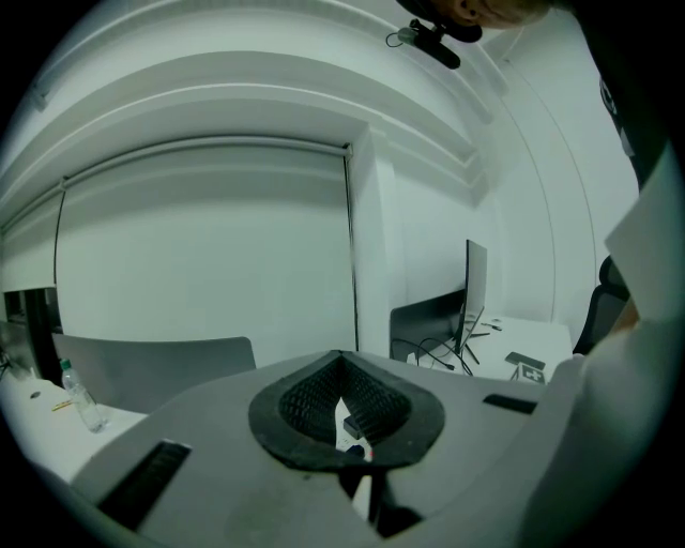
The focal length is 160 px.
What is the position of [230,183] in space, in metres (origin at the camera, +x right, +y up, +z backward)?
(-0.455, 0.366, -0.536)

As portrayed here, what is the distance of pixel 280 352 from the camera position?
622mm

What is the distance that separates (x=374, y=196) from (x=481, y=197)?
3.367ft

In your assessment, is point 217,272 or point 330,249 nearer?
point 217,272

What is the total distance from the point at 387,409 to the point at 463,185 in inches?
56.06

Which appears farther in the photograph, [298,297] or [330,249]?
[330,249]

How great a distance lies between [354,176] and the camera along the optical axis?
0.707 metres

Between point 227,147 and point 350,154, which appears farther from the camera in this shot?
point 350,154

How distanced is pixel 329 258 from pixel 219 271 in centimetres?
45.0

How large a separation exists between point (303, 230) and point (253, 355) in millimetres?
505

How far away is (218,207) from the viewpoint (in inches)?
20.61

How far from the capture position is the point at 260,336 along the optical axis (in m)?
0.591

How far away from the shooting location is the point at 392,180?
1.958ft

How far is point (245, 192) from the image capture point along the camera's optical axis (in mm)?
564

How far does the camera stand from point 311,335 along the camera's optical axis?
0.677m

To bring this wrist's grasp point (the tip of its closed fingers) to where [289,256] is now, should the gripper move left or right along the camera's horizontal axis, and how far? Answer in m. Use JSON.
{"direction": "left", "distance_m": 0.221}

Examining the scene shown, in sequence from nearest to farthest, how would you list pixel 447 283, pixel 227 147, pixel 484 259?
pixel 227 147
pixel 484 259
pixel 447 283

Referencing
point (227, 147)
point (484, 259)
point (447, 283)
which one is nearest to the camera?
point (227, 147)

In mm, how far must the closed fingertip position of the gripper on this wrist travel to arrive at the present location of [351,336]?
699

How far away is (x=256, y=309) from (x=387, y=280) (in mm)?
520

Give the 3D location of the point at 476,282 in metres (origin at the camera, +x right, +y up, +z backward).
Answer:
(0.510, -0.036, -0.503)

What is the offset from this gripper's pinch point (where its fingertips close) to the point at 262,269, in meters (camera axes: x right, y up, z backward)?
(-0.319, 0.067, -0.490)

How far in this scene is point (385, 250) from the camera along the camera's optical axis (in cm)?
57.3

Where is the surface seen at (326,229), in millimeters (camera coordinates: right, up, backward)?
(-65, 194, -709)

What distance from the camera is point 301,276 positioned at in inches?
26.06

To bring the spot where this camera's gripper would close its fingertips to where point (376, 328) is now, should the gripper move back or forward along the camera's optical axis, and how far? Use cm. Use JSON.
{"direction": "forward", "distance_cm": 53.2}

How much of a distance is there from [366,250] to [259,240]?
440mm
